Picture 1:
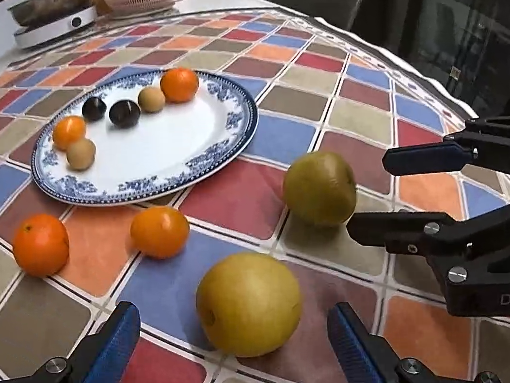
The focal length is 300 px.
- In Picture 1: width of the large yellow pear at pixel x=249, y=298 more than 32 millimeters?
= Yes
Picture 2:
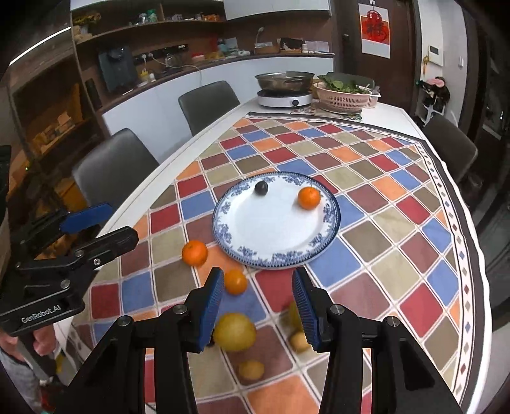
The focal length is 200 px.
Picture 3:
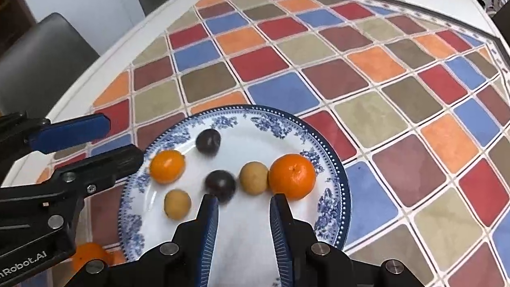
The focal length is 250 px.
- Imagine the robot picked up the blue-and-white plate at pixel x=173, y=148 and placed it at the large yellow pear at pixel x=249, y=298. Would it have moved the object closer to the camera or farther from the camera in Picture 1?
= closer
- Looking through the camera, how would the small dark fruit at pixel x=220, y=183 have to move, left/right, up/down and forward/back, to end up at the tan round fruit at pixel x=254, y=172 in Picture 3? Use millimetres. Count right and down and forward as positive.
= +29, -10, -1
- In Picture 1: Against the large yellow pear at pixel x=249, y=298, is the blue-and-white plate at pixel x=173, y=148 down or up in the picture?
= up
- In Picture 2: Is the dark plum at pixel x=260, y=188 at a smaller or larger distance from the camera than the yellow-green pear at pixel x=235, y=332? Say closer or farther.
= farther
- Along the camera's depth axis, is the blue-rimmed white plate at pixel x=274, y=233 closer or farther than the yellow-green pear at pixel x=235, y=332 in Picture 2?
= farther
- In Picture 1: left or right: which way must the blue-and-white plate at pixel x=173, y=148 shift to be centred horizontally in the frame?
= right
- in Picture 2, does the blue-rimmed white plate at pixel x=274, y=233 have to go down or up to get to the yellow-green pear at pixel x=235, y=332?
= down
